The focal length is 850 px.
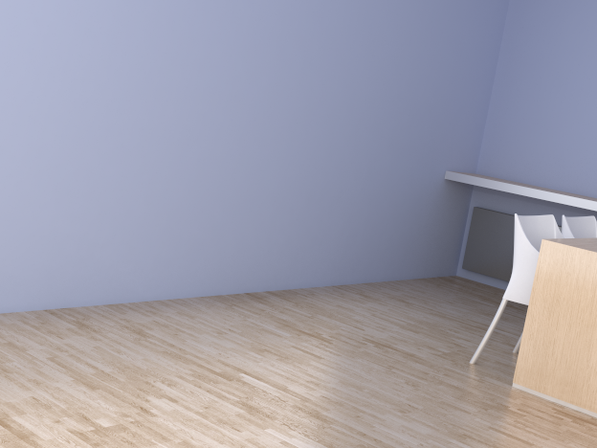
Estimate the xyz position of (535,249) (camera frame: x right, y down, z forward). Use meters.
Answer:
(1.15, 0.12, 4.10)

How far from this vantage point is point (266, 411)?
3168mm

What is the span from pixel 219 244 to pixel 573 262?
194 cm

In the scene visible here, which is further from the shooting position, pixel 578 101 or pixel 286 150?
pixel 578 101

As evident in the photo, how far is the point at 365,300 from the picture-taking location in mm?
5375

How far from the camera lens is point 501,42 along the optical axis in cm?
661

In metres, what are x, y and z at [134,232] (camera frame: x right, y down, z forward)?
(-0.83, 0.04, 4.30)

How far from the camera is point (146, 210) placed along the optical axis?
171 inches

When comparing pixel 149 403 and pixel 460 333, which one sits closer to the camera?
pixel 149 403

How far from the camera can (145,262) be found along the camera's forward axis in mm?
4403

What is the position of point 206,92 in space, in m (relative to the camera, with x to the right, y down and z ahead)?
(-0.48, -0.69, 4.46)

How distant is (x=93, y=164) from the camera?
4032mm

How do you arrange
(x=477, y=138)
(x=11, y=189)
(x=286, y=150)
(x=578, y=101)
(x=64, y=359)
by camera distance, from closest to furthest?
(x=64, y=359), (x=11, y=189), (x=286, y=150), (x=578, y=101), (x=477, y=138)

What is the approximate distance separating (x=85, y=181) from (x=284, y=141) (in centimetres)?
136

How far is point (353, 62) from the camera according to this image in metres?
5.31

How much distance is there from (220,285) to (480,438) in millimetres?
2031

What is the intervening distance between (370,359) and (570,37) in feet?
11.2

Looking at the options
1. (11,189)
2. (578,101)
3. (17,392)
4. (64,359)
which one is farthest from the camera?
(578,101)

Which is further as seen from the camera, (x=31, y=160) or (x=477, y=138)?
(x=477, y=138)

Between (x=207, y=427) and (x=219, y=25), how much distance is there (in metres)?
2.29

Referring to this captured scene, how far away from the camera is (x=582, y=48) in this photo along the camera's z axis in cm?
618

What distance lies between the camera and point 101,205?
412 cm

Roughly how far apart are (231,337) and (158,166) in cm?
96
